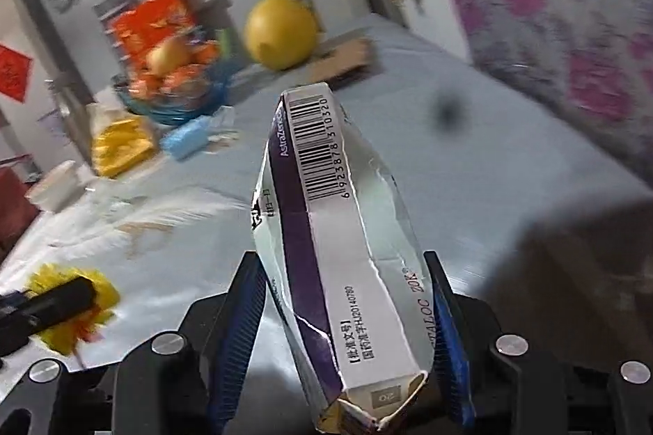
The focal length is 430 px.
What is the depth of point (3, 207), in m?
1.544
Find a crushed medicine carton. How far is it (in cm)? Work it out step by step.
Location: (340, 239)
Endpoints: (271, 290), (416, 240)
Apparent size = √((416 - 271)² + (290 - 240)²) = 153 px
Actual size ≈ 3.9 cm
Depth = focal length · actual size / apparent size = 430 · 3.9 / 153 = 11.0 cm
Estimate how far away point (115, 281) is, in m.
0.356
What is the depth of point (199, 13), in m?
2.387
